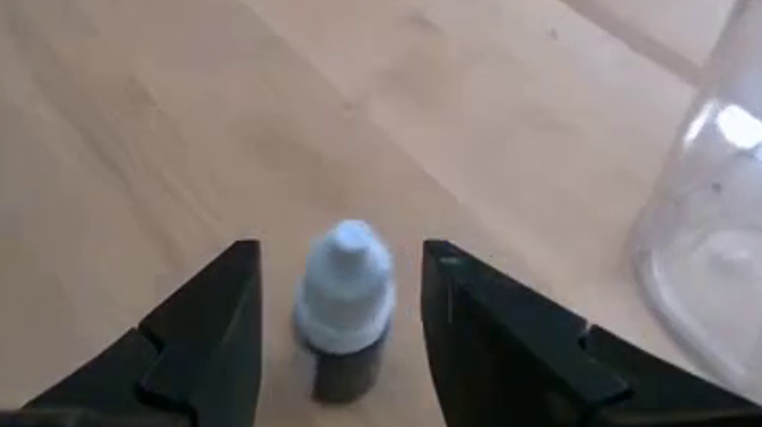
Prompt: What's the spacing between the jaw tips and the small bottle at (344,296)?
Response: 0.2in

